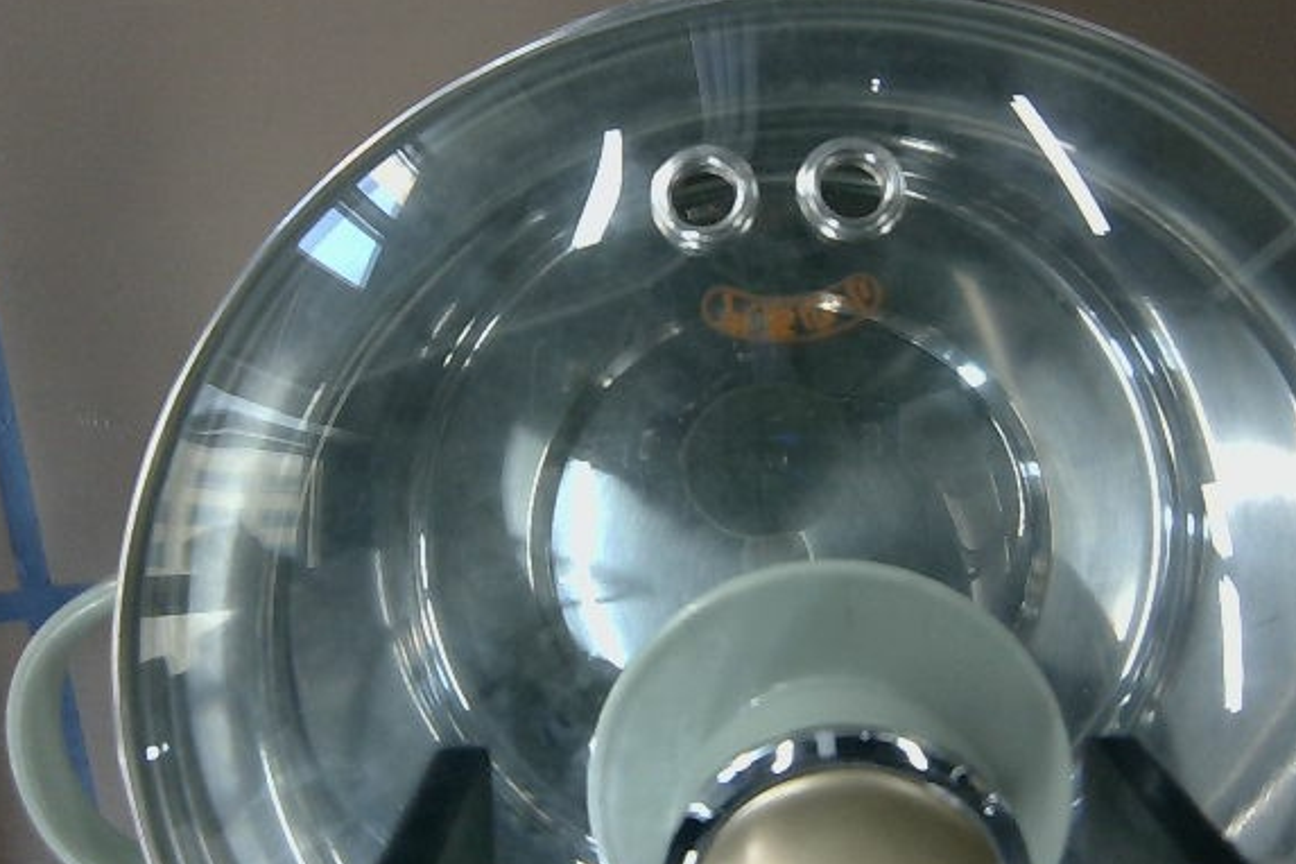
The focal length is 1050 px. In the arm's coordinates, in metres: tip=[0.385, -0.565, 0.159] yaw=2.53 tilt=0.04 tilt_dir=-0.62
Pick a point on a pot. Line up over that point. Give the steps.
Pot: at (828, 304)
Spot straight below the gripper: (781, 770)
Gap right in the picture ≈ 0.016 m
Gap up in the picture ≈ 0.068 m
Picture right, in the arm's axes = (cos(yaw), sin(yaw)) = (cos(2.53), sin(2.53)) = (-0.819, 0.574)
Picture up, in the arm's axes = (-sin(yaw), cos(yaw)) = (-0.574, -0.819)
Move = gap right * picture right + gap up * picture up = 0.016 * (-0.819, 0.574) + 0.068 * (-0.574, -0.819) = (-0.052, -0.047) m
Goal = tip + move = (0.385, -0.565) + (-0.052, -0.047) = (0.333, -0.612) m
Distance to move = sqrt((-0.052)^2 + (-0.047)^2) = 0.070 m
Lined up before the move (within 0.02 m)? 0.070 >= 0.02, so no
